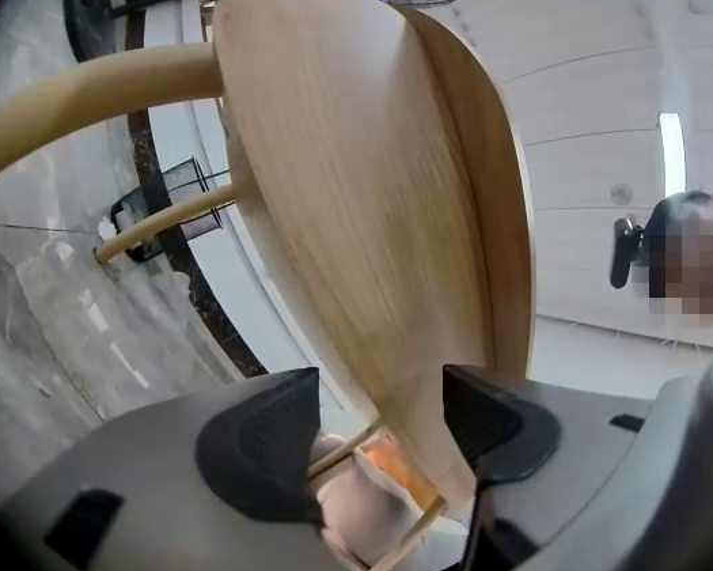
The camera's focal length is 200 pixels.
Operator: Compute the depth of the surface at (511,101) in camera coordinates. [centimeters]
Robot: Roughly 124.4 centimeters from the viewpoint.
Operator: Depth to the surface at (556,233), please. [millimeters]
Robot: The camera is 1613 millimeters from the surface at (556,233).
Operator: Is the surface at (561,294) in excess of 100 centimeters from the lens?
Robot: yep
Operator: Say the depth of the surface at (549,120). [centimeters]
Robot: Roughly 107.3 centimeters.
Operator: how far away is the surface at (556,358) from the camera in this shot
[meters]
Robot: The depth is 1.549 meters.
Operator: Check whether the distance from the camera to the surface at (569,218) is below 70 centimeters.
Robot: nope
